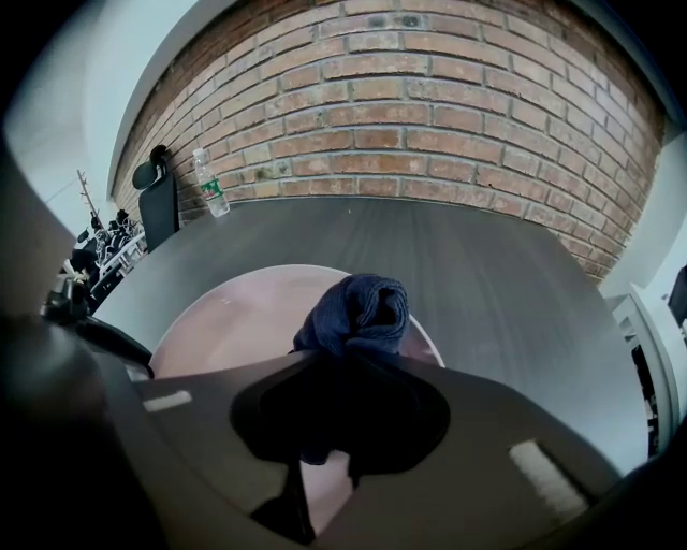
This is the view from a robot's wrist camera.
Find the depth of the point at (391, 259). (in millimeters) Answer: 223mm or so.
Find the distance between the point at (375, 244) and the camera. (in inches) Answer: It's about 10.0in away.
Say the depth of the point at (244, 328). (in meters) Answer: It's 0.144m away.
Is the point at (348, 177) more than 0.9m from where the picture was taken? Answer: No.
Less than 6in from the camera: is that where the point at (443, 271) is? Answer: No.
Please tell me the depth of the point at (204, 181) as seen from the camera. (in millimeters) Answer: Depth: 372mm.
